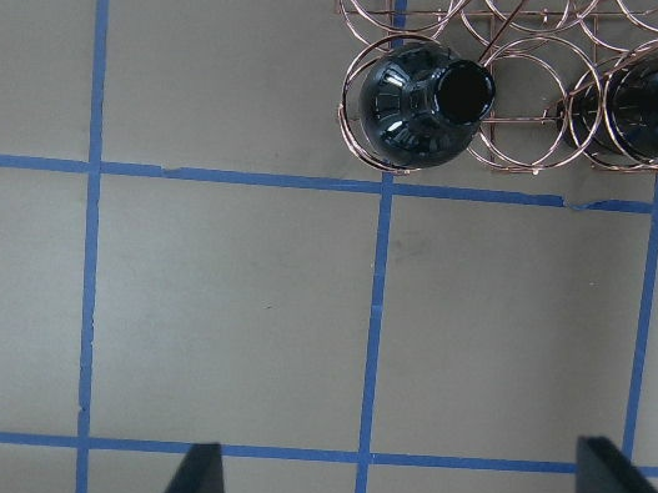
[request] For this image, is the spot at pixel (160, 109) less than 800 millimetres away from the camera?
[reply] Yep
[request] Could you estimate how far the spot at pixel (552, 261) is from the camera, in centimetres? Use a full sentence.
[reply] Measured from the camera, the spot at pixel (552, 261) is 49.4 centimetres away.
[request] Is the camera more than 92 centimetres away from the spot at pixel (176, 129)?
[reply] Nope
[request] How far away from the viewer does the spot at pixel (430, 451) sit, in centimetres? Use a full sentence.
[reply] The depth of the spot at pixel (430, 451) is 51.4 centimetres.
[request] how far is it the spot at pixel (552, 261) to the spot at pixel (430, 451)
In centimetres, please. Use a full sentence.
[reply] Taking depth into account, the spot at pixel (552, 261) and the spot at pixel (430, 451) are 20.0 centimetres apart.
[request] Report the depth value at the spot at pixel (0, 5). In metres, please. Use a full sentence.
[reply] The depth of the spot at pixel (0, 5) is 0.474 metres.
